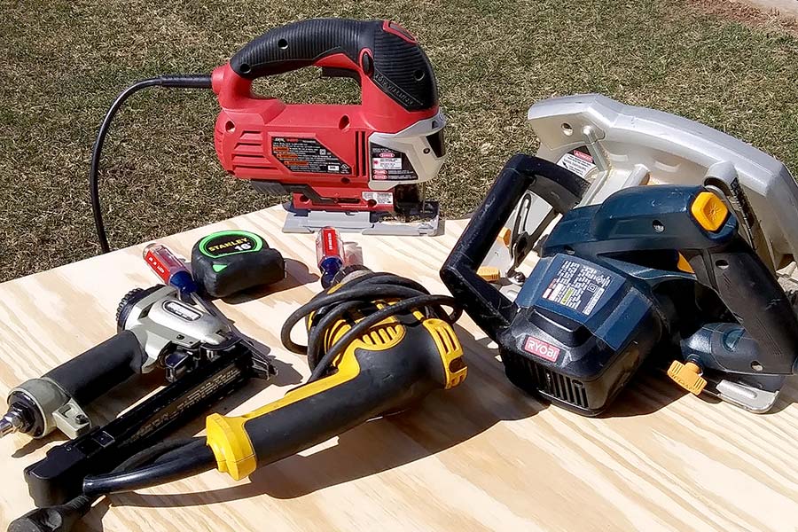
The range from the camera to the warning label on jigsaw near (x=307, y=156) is 1.240 meters.
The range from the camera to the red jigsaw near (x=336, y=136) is 1.223 meters.
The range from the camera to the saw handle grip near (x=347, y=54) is 1.199 meters.
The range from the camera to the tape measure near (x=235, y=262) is 1.074 meters.
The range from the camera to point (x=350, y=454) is 0.947 meters.
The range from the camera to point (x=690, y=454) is 0.948 meters.
